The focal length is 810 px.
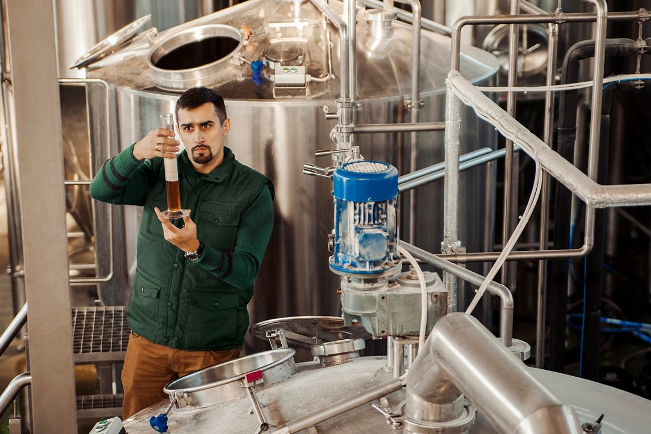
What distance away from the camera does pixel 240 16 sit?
3.99 metres

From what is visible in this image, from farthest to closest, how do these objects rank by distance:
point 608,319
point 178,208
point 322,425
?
point 608,319 → point 178,208 → point 322,425

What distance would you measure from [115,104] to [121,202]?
1.03 m

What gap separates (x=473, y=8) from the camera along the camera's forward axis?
17.0 ft

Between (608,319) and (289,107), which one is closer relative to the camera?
(289,107)

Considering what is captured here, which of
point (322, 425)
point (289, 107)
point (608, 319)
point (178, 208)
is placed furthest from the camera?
point (608, 319)

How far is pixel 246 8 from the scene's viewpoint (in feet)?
13.3

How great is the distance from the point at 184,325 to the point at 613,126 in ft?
13.4

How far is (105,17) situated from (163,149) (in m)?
2.88

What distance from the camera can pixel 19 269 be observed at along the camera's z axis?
504cm

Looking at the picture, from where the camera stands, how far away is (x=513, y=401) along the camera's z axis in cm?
104

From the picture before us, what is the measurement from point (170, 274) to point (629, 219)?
194 inches

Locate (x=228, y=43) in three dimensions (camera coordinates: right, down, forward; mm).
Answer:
(-563, -1011, 4745)

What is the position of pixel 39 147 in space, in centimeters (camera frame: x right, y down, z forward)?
(-38, -9, 109)

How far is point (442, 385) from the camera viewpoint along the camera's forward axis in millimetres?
1532

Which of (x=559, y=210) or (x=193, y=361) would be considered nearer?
(x=193, y=361)

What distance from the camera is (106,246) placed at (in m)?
4.00

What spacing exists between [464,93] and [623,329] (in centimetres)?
372

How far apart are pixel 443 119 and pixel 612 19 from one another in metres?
0.86

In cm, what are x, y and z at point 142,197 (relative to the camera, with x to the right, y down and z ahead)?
(-66, -7, 292)

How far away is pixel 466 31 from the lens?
5.25 m

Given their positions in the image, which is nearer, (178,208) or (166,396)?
(178,208)

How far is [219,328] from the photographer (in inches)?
112
